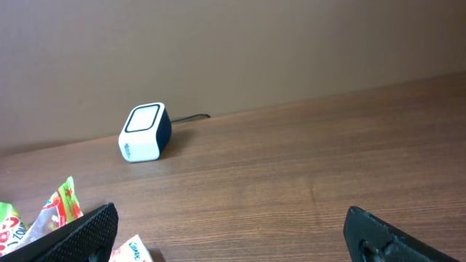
Q1. camera image wise should i go up or down to be aiming at the small packet @ [13, 228]
Reply in plain English.
A1. Down, as the camera sees it.

Q2. From the tips of the fingers, how far forward along the approach axis is the small packet @ [13, 228]? Reply in plain English.
A2. Looks like 17 cm.

Q3. Is the small packet @ [13, 228] left or right of the gripper, and by how much? Reply in plain English.
A3. About 30 cm to the left, I think.

